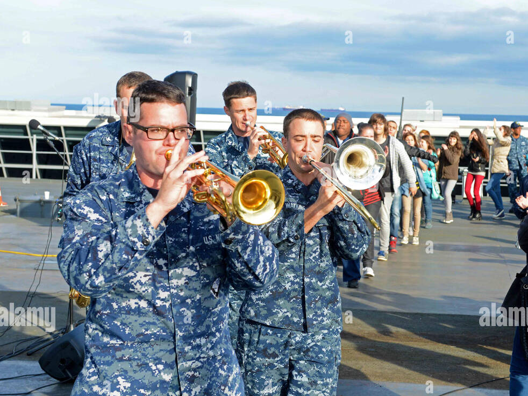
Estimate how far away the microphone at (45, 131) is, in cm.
696.5
